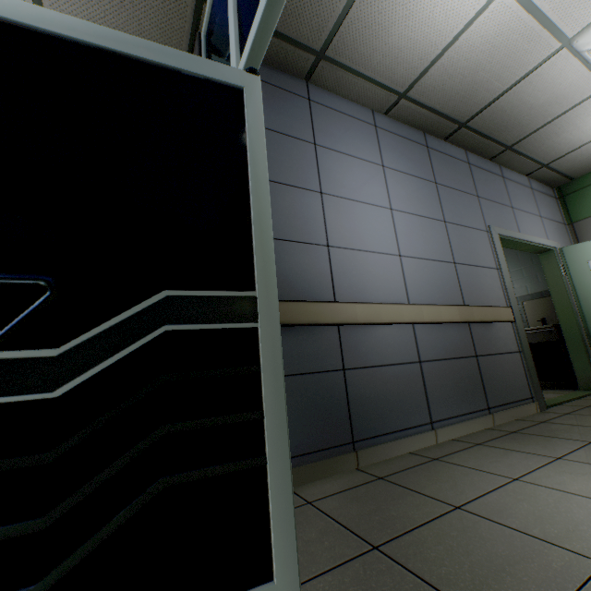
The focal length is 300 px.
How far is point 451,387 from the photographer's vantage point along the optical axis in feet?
8.68

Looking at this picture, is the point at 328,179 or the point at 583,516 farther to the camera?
the point at 328,179

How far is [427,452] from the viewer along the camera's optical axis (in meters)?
2.19

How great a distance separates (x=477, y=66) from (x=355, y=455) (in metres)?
3.60

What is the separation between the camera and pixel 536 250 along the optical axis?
14.5 ft

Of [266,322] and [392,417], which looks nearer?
[266,322]

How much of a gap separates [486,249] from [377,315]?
2.12 meters

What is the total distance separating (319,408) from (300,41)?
9.50 feet

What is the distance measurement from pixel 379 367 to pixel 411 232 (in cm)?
144

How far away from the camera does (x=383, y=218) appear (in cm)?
280

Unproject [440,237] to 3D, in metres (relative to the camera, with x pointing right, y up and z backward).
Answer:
(1.56, 0.62, -3.16)

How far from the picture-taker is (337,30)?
2395 mm

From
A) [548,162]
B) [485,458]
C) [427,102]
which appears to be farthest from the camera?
[548,162]

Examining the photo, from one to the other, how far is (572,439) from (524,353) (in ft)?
4.36

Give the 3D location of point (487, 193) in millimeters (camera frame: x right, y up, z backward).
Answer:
(2538, 1352, -3914)

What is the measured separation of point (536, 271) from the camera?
5.29 meters

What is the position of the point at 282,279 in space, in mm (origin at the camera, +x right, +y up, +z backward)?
(-96, 116, -2113)

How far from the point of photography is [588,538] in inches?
41.7

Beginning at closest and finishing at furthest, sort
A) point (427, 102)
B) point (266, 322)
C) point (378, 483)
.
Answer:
point (266, 322), point (378, 483), point (427, 102)

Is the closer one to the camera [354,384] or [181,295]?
[181,295]

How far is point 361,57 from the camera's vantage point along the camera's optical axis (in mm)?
2613

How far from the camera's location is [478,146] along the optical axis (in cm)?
389

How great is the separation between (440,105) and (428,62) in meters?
0.61
